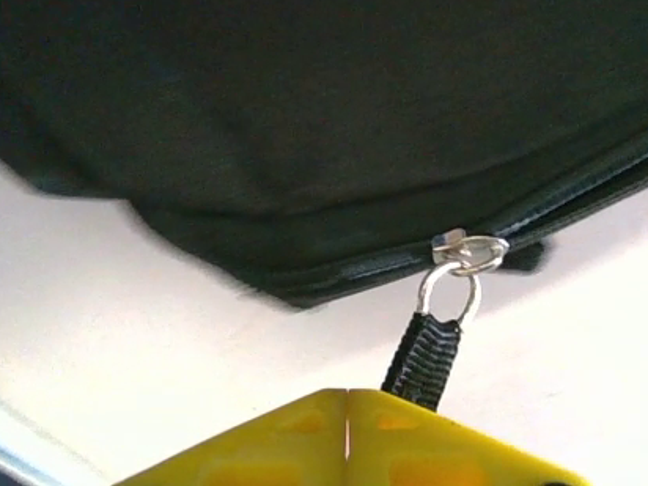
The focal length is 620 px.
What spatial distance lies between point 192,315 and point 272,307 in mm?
22

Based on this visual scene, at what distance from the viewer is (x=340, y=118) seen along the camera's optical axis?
0.539 feet

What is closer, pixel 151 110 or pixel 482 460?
pixel 482 460

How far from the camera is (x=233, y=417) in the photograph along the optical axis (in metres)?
0.181

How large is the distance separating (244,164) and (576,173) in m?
0.087

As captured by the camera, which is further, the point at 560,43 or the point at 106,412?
the point at 106,412

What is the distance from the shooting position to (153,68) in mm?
161

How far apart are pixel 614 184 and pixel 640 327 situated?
0.140ft

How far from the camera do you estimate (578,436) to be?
0.179 metres

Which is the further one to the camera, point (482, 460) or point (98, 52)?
point (98, 52)

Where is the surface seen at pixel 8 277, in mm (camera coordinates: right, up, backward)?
(-87, -9, -174)

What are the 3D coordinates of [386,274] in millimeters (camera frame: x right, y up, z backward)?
(16, -8, -165)

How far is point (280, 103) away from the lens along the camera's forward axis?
16.3cm

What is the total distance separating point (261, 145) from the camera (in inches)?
6.51

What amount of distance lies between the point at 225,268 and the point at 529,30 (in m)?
0.102

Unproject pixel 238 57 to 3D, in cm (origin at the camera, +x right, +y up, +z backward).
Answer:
(-2.3, 4.9, -16.1)

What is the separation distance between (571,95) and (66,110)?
0.439ft

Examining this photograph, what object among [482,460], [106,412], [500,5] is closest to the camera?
[482,460]

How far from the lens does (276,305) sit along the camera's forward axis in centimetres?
17.3

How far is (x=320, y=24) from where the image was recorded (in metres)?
0.159

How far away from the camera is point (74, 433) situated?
0.184m

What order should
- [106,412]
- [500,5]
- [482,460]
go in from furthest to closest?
1. [106,412]
2. [500,5]
3. [482,460]

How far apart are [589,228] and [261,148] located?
0.298 ft
